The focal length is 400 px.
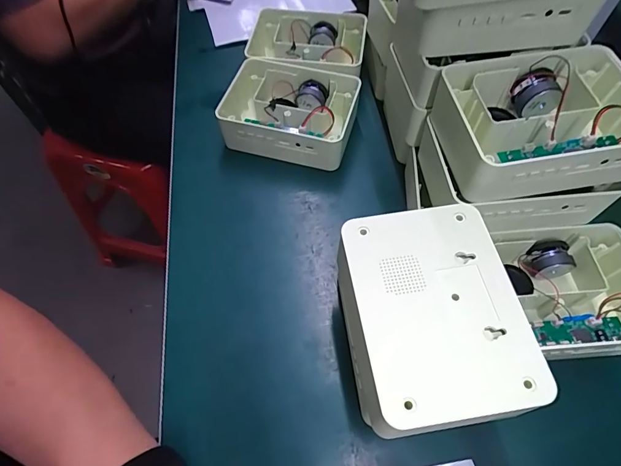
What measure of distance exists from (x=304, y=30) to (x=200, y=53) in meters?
0.151

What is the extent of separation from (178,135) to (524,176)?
1.226ft

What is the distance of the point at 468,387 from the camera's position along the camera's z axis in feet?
0.760

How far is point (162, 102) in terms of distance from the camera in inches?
27.71

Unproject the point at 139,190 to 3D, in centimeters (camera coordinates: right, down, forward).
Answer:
(-38.2, -9.5, 89.3)

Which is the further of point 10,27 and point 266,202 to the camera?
point 10,27

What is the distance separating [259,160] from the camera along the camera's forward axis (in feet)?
1.511

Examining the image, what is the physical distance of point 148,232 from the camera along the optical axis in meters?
1.056

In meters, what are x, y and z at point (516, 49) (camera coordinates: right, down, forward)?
(0.171, -0.152, 0.330)

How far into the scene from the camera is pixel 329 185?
442mm

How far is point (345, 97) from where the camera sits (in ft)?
1.510

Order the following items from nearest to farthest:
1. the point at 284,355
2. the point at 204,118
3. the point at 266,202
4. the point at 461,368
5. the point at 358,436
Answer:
the point at 461,368
the point at 358,436
the point at 284,355
the point at 266,202
the point at 204,118

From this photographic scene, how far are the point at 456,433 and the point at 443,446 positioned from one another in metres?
0.014

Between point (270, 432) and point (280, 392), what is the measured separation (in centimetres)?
3.2

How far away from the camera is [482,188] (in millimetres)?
296

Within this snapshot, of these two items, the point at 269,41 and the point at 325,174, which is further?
the point at 269,41

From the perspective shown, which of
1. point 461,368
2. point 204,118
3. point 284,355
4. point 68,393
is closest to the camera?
point 461,368

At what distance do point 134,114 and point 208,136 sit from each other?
13.85 inches

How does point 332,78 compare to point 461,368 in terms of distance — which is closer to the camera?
point 461,368

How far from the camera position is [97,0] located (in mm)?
700

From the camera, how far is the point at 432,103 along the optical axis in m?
0.351

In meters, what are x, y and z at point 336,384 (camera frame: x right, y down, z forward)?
(0.022, 0.127, 0.336)

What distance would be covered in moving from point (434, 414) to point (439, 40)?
0.273 m
